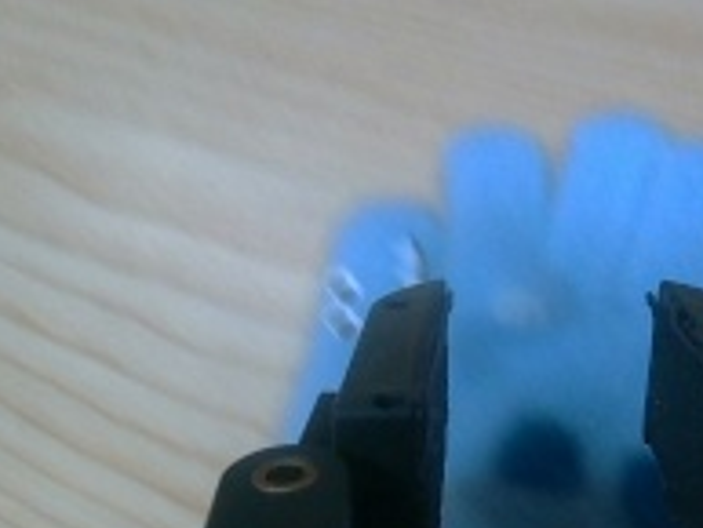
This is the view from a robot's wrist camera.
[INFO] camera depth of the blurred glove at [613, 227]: 13.5 centimetres.
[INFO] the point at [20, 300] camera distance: 16.1 centimetres.
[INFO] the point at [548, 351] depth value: 12.3 centimetres.
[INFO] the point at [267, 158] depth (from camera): 16.8 centimetres.
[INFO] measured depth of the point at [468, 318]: 12.9 centimetres.
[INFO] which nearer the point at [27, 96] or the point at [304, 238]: The point at [304, 238].
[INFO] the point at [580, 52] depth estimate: 16.9 centimetres.
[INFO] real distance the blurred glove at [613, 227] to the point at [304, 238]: 5.9 centimetres.
